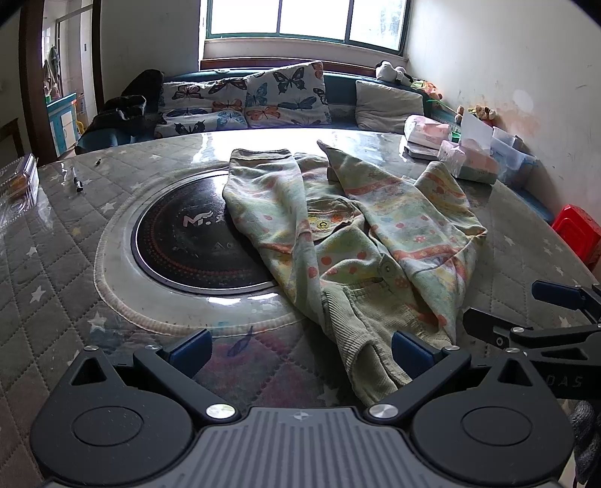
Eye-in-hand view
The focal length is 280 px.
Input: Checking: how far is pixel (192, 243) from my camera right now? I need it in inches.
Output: Roughly 10.8in.
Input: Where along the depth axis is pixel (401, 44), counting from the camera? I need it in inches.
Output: Roughly 86.2in.
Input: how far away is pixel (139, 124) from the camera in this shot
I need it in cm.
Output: Roughly 116.5cm.
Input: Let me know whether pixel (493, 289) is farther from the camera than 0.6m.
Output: No.
